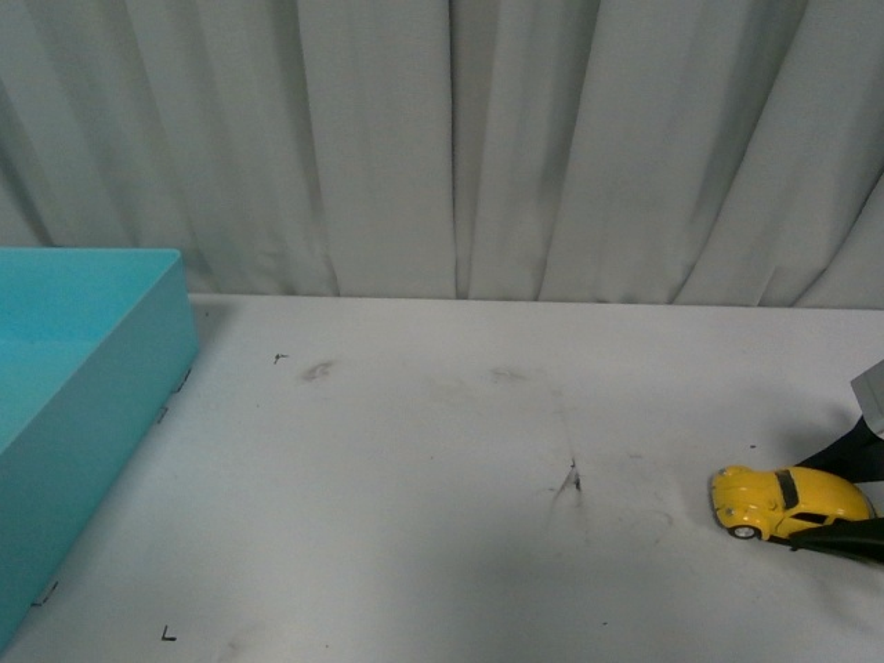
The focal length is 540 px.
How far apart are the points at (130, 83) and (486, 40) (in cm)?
30.5
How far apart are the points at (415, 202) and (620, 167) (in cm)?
18.6
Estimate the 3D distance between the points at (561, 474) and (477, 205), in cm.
25.7
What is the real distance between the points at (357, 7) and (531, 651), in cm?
45.0
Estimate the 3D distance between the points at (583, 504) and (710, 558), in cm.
8.5
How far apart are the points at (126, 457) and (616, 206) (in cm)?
46.1
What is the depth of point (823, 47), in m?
0.399
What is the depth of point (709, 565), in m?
0.352
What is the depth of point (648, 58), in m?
0.416
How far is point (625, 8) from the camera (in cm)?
39.6
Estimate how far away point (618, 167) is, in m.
0.469
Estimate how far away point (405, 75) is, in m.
0.426
